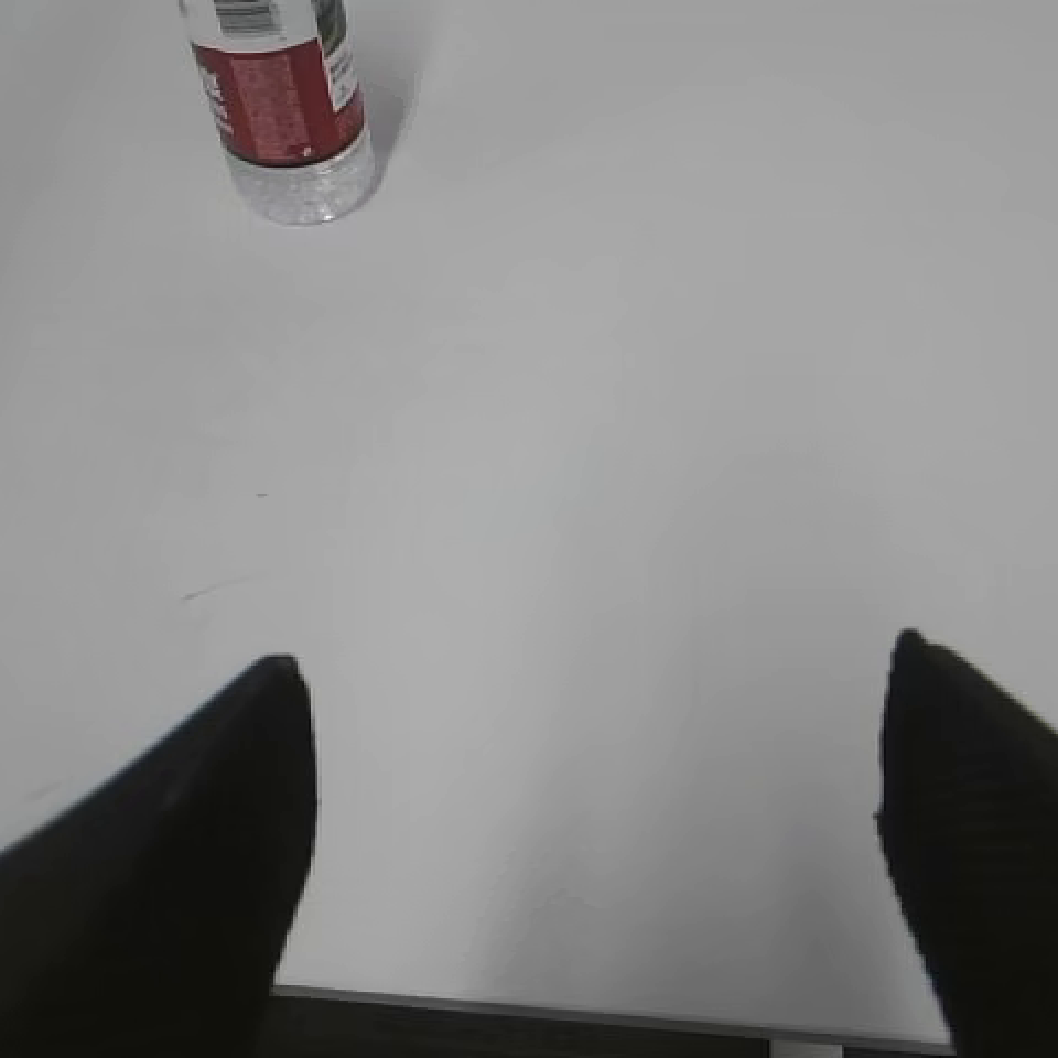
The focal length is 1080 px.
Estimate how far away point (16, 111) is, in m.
0.530
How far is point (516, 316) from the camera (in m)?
0.461
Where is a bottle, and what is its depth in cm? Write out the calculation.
Pixel: (274, 56)
Opposite edges: (214, 119), (360, 87)
Span in the image = sqrt((360 - 214)**2 + (119 - 87)**2) = 149 px
True span ~ 6.1 cm
Distance from the camera = focal length * true span / span in the image = 1080 * 6.1 / 149 = 44.2 cm
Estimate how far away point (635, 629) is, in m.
0.374
